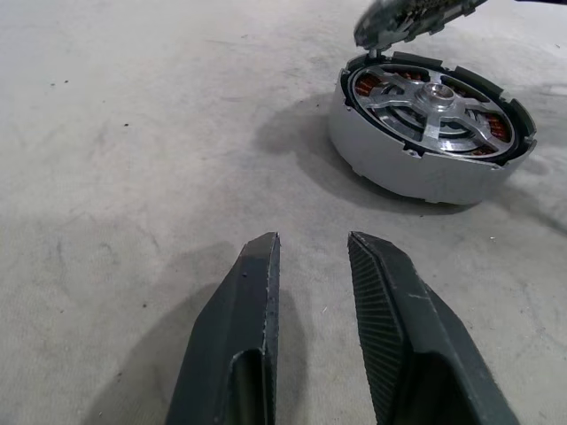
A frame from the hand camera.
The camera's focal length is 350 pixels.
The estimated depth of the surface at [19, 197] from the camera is 119 millimeters.
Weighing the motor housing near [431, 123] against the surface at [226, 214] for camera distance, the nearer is the surface at [226, 214].
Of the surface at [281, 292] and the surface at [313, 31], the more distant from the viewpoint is the surface at [313, 31].
